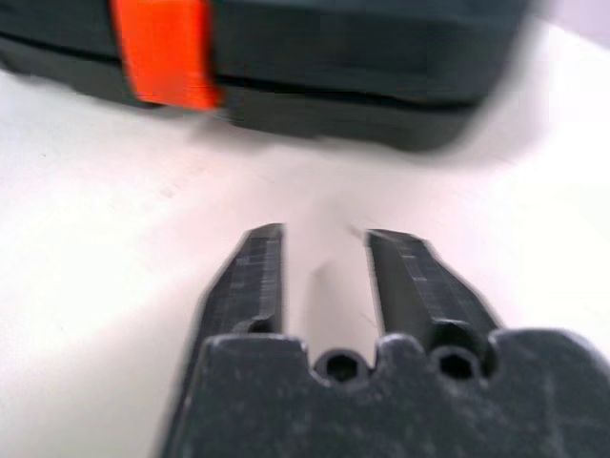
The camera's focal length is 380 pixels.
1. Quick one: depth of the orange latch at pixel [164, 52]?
0.121m
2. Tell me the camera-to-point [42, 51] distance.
0.145m
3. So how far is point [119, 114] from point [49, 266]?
0.075m
